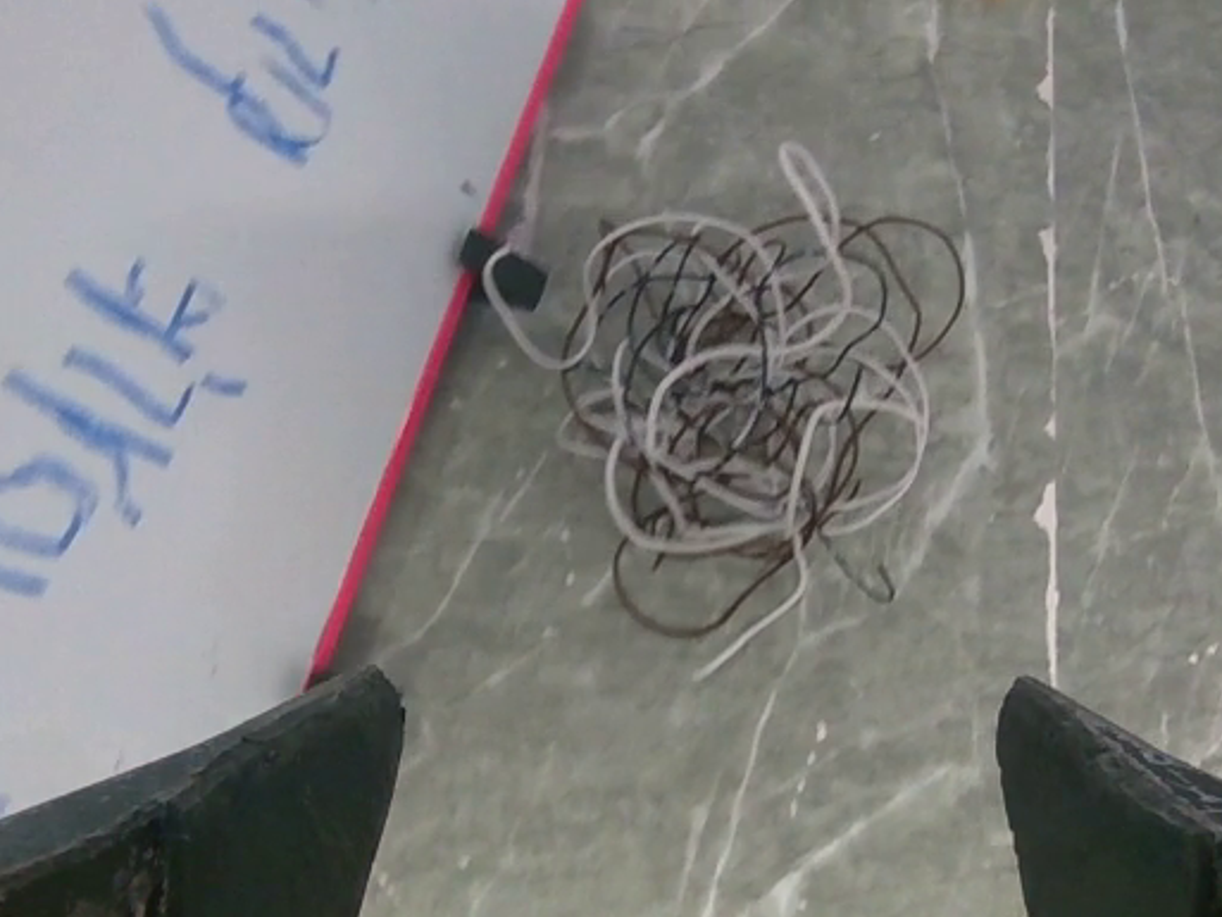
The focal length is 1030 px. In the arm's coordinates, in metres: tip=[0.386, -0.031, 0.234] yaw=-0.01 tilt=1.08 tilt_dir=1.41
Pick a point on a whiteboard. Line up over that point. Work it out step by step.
Whiteboard: at (103, 203)
Where the gripper would land: (541, 719)
Offset right in the picture ≈ -0.118 m
Offset up in the picture ≈ 0.113 m
Picture right, in the arm's axes = (cos(yaw), sin(yaw)) = (cos(-0.01), sin(-0.01)) = (1.000, -0.010)
Picture up, in the arm's axes = (-sin(yaw), cos(yaw)) = (0.010, 1.000)
Move = offset right * picture right + offset up * picture up = -0.118 * (1.000, -0.010) + 0.113 * (0.010, 1.000) = (-0.117, 0.114) m
Target = tip + move = (0.386, -0.031) + (-0.117, 0.114) = (0.269, 0.083) m
Length of the move = sqrt((-0.117)^2 + 0.114^2) = 0.163 m
Lined up to begin with (within 0.02 m)? 0.163 >= 0.02, so no
